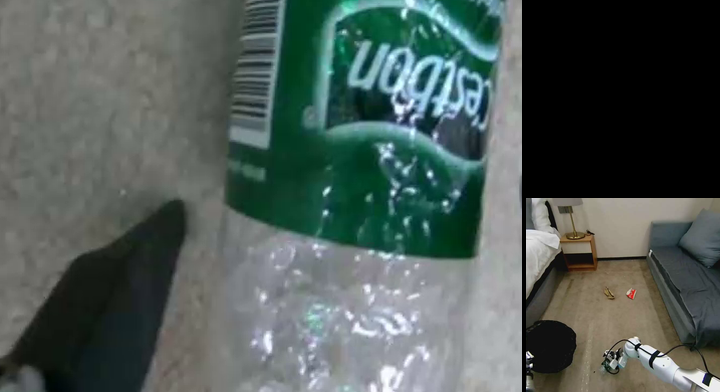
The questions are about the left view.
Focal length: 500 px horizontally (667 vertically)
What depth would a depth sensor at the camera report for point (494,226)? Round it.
Estimated at 7 inches.
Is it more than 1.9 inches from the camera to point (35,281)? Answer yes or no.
yes
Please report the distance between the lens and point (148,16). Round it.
Roughly 5 inches.
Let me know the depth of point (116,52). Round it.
Close to 5 inches.
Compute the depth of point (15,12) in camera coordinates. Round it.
Looks like 5 inches.
